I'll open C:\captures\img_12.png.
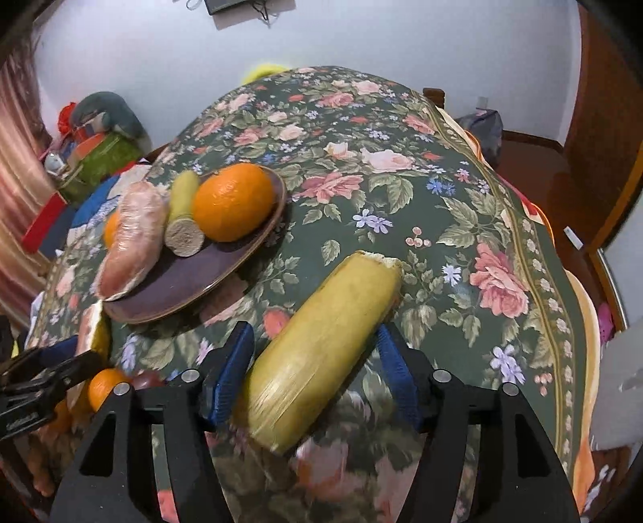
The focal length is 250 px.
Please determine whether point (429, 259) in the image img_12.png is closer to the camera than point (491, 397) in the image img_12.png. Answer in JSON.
{"value": false}

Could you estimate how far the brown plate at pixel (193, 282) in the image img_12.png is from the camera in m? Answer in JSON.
{"value_m": 0.163}

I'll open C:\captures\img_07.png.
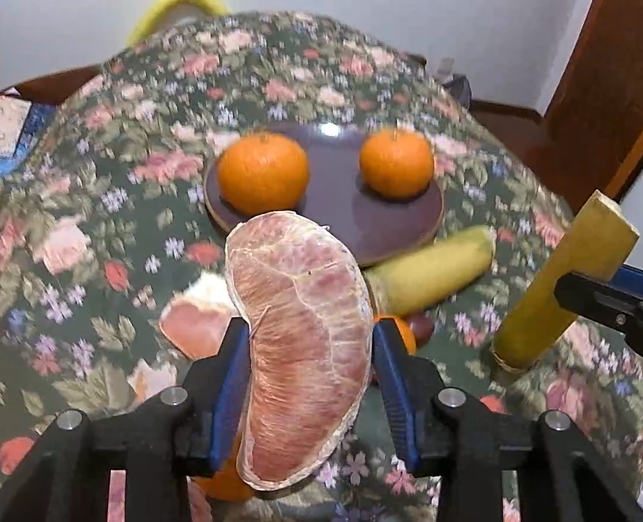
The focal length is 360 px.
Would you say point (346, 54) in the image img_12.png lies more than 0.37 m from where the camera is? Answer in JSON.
{"value": true}

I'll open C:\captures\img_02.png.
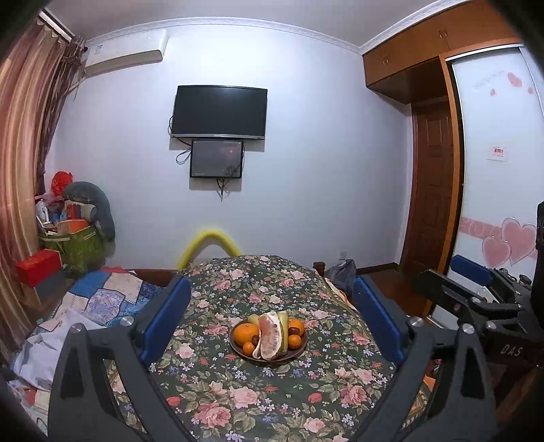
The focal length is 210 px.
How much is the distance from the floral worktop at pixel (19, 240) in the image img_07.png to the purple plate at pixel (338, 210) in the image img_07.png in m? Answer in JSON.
{"value_m": 0.250}

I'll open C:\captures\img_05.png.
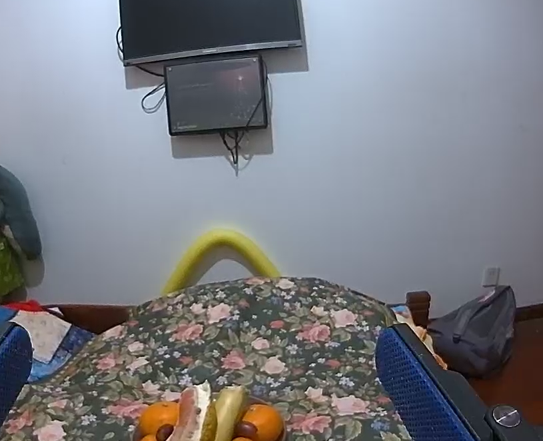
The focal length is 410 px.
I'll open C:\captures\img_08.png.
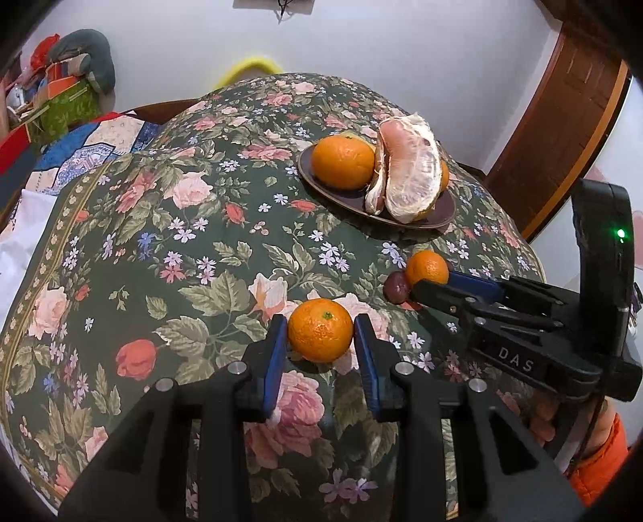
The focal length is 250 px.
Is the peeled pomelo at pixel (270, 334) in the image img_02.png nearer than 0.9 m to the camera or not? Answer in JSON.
{"value": true}

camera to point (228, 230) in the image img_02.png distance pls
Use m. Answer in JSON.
{"value_m": 1.678}

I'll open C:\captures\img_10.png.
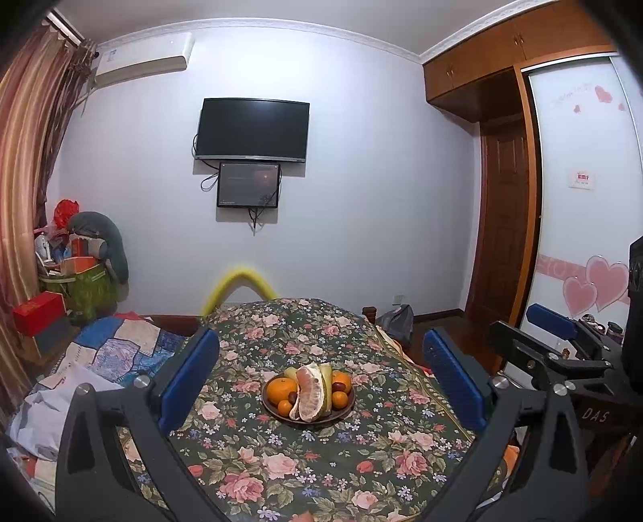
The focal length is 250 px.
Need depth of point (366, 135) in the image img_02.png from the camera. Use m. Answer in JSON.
{"value_m": 1.841}

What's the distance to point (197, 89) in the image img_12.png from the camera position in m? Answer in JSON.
{"value_m": 1.027}

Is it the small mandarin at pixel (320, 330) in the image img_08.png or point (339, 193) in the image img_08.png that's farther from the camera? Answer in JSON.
{"value": "point (339, 193) in the image img_08.png"}

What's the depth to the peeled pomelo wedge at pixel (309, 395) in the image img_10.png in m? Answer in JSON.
{"value_m": 0.398}

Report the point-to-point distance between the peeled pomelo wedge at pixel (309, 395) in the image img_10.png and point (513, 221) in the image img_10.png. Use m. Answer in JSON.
{"value_m": 2.175}

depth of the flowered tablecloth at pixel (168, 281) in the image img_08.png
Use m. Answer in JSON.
{"value_m": 0.128}

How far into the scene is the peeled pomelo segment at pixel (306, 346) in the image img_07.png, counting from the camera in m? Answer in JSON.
{"value_m": 0.112}

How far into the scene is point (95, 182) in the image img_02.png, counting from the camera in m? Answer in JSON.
{"value_m": 1.283}

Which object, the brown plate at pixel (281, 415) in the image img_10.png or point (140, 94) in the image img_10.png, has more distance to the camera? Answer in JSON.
{"value": "point (140, 94) in the image img_10.png"}

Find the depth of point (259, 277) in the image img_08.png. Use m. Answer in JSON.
{"value_m": 0.159}

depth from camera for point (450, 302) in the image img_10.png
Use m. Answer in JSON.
{"value_m": 2.282}

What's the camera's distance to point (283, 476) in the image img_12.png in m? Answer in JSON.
{"value_m": 0.086}

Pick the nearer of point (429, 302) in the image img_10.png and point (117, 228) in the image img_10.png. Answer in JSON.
{"value": "point (117, 228) in the image img_10.png"}

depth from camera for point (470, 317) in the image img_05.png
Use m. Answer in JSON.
{"value_m": 1.464}

